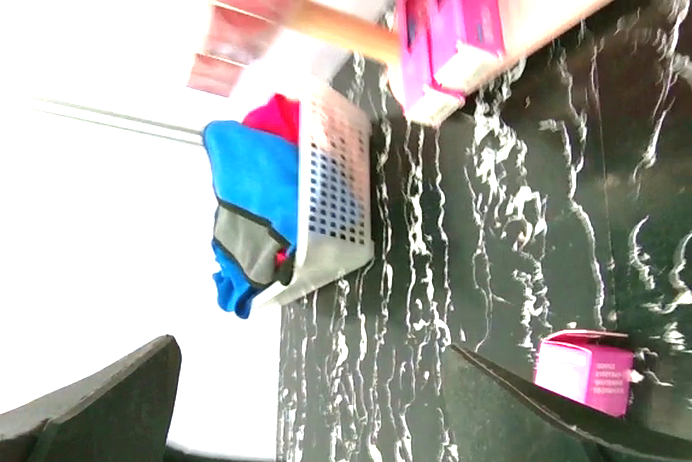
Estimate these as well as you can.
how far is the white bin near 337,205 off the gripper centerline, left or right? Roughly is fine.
Something like 3 cm right.

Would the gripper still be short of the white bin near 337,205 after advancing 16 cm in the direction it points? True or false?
true

